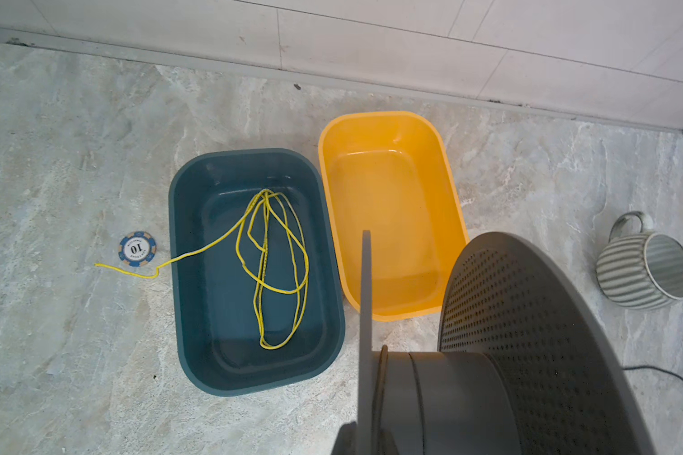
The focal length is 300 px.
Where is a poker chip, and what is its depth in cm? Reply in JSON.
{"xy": [137, 248], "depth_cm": 36.2}
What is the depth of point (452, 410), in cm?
11.9
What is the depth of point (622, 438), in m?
0.071
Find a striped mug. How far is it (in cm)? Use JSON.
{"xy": [643, 267], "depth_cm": 39.4}
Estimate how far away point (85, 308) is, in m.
0.342
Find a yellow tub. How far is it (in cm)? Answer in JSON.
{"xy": [451, 197], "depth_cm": 38.3}
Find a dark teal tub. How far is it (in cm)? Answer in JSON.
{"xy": [183, 201], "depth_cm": 34.0}
